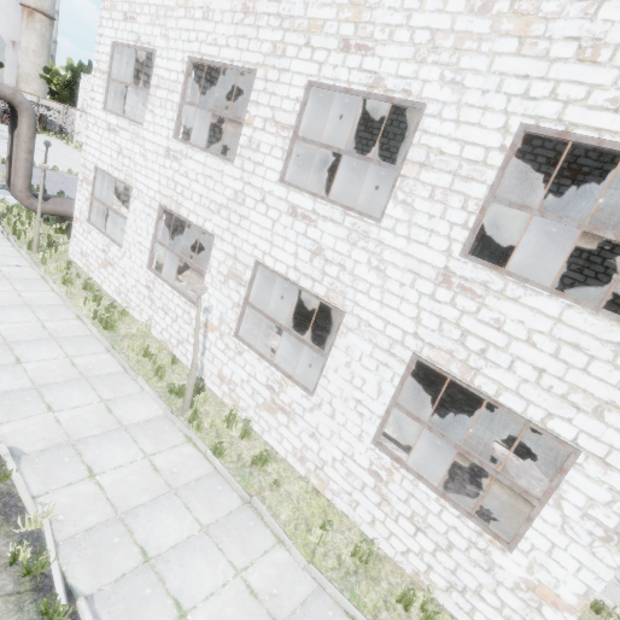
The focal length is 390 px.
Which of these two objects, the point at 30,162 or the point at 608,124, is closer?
the point at 608,124

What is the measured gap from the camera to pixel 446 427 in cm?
1216

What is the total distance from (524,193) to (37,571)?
16299mm

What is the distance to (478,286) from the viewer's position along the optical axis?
20.3 ft

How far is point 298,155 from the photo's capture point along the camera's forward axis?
802 inches

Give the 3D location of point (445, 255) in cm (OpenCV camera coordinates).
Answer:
(232, -92, 649)

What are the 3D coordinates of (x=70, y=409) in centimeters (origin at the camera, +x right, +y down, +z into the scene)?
(-509, 214, 844)

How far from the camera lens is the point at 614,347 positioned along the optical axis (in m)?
5.08

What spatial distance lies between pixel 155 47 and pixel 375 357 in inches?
436

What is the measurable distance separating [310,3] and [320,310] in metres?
12.5

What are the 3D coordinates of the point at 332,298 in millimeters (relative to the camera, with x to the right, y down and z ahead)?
(483, -224, 8019)

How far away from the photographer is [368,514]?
7.68 m

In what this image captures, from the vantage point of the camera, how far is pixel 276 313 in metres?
16.7

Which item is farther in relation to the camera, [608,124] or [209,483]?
[209,483]

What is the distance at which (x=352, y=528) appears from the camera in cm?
777

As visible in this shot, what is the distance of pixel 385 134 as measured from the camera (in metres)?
17.2

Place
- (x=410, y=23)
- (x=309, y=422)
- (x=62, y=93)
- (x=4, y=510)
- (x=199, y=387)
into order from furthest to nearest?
(x=62, y=93), (x=199, y=387), (x=309, y=422), (x=410, y=23), (x=4, y=510)

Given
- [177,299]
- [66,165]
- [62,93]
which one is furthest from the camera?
[62,93]

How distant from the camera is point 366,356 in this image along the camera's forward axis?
24.8 ft

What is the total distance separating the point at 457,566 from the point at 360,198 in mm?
15138

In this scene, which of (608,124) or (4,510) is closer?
(608,124)

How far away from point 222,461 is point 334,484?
2480 millimetres

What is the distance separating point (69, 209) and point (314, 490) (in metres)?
16.9
